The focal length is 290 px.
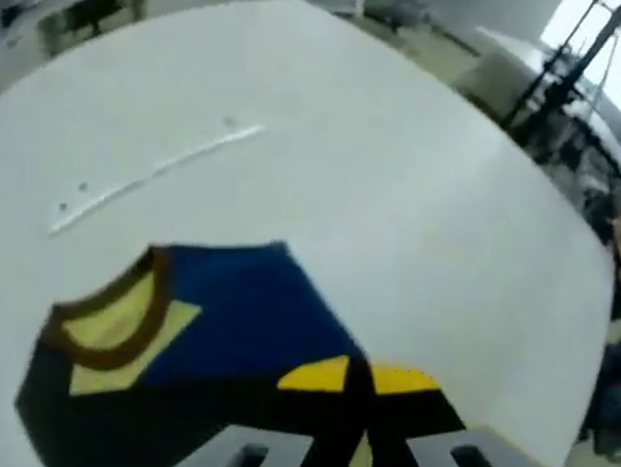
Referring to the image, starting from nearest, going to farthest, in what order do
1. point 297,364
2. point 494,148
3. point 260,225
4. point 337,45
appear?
point 297,364
point 260,225
point 494,148
point 337,45

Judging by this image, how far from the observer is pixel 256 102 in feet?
1.23

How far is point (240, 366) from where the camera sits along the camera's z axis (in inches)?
7.75

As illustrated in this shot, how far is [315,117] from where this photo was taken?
376 millimetres

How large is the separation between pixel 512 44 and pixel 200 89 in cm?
239.6

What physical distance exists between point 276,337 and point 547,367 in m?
0.31

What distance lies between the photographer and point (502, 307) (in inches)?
10.47

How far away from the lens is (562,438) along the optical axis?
17.7 cm

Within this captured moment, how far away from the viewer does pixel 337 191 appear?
31.1 centimetres

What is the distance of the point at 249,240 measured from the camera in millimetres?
264

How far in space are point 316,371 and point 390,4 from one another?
3.40 meters

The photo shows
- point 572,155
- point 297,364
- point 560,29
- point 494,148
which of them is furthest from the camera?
point 560,29

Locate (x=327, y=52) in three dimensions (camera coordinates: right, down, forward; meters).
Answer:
(0.021, -0.363, 0.506)

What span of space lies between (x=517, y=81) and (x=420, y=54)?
1624 millimetres

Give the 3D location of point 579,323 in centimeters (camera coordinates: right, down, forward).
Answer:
(37.7, 13.2, 26.7)

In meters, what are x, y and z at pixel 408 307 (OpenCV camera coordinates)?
(0.089, 0.069, 0.253)

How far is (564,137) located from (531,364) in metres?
1.76

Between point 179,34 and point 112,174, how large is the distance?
1.388 ft

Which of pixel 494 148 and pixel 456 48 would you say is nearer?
pixel 494 148

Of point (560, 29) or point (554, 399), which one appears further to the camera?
point (560, 29)

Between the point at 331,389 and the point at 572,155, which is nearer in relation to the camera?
the point at 331,389

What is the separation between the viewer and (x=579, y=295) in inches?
11.56

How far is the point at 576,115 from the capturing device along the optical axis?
1.264ft
